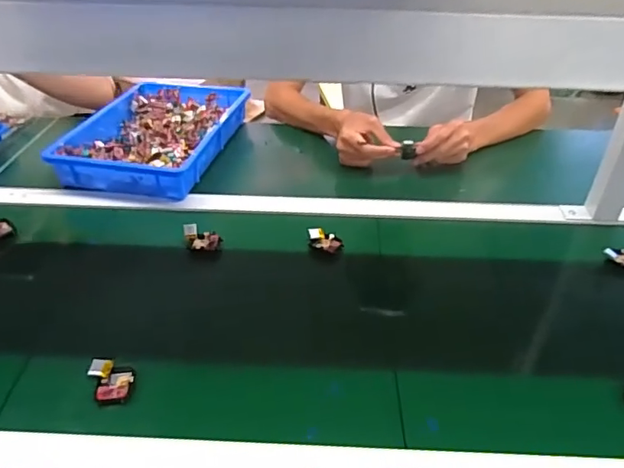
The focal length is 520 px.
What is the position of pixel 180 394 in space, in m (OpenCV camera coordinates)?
(-0.139, 0.169, 0.551)

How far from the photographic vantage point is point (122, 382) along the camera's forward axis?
1.803 ft

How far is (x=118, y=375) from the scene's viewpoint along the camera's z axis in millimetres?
556

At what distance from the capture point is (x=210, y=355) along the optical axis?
60.0cm

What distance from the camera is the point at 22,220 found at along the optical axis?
1.038m

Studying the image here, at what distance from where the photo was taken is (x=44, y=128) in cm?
104.2

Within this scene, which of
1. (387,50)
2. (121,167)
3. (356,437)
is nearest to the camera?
(387,50)

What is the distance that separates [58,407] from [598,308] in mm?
836

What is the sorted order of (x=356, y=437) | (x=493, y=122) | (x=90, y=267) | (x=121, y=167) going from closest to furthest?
(x=356, y=437), (x=90, y=267), (x=121, y=167), (x=493, y=122)

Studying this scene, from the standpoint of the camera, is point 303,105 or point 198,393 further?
point 303,105

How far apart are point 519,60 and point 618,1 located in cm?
5.4

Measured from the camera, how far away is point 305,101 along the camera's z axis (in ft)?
3.258

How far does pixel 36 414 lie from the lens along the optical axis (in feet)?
1.717

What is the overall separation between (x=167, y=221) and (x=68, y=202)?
17.0 centimetres

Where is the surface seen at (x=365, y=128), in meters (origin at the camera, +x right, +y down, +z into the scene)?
(0.092, -0.180, 0.893)

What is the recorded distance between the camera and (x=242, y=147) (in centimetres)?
98.9

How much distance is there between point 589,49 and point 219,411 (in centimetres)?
46.6

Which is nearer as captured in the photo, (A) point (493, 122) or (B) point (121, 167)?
(B) point (121, 167)

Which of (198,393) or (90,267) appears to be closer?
(198,393)

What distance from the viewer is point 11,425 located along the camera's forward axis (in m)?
0.522

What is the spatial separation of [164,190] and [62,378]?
0.359 metres

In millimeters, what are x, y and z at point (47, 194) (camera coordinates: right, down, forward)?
(-422, -63, 838)

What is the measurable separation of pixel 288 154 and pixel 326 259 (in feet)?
0.977
